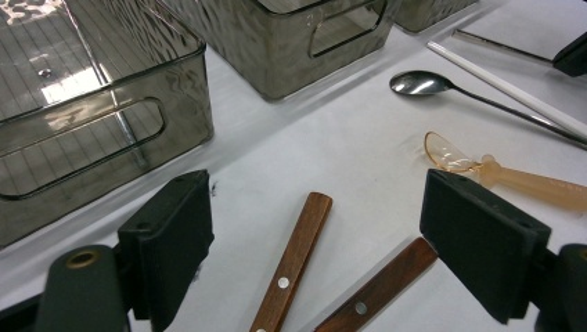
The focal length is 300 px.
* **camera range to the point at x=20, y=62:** 0.240 m
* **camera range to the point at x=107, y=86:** 0.137 m
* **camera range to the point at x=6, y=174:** 0.185 m
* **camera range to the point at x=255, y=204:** 0.196 m
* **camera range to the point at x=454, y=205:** 0.084 m
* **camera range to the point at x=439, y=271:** 0.183 m
